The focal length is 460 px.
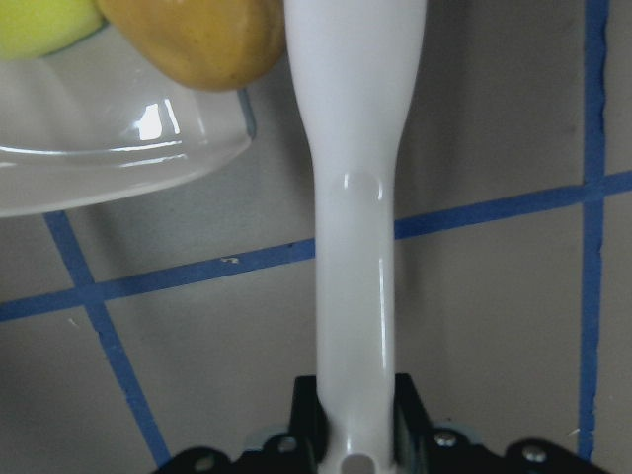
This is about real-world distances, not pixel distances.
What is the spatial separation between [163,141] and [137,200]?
1.21 inches

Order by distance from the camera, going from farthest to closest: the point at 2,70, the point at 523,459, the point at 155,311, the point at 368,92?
the point at 155,311 → the point at 2,70 → the point at 368,92 → the point at 523,459

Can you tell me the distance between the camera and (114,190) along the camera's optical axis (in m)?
0.193

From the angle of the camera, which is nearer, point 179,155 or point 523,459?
point 523,459

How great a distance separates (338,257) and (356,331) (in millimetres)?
23

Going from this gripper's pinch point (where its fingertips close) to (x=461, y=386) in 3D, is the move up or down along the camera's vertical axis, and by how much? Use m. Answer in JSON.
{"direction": "down", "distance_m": 0.023}

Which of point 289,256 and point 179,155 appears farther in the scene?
point 289,256

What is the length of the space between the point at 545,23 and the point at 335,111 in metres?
0.110

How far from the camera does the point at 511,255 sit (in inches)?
8.63

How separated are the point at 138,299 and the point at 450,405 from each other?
0.573ft

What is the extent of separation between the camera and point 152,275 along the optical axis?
0.215 meters

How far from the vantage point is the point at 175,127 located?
0.186 m

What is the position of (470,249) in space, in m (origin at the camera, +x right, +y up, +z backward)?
(0.073, -0.005, -0.217)

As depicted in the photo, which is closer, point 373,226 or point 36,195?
point 373,226

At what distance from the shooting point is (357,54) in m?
0.128

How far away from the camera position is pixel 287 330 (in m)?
0.230

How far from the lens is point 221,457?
0.355 feet

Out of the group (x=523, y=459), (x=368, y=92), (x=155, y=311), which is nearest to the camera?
(x=523, y=459)

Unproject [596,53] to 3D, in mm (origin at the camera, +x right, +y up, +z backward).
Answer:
(114, 75, -186)

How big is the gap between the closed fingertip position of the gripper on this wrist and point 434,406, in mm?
112

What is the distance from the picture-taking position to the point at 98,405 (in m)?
0.243

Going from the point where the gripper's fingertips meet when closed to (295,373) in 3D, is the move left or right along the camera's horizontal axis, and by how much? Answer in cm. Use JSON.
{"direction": "left", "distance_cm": 2.3}

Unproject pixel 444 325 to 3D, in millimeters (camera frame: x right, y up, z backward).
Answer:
(65, -44, -233)

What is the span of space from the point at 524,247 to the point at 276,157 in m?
0.125

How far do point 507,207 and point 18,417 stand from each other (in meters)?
0.272

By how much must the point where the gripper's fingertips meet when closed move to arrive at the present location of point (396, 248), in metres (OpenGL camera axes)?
(0.025, 0.053, -0.055)

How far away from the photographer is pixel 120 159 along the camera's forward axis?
18.9cm
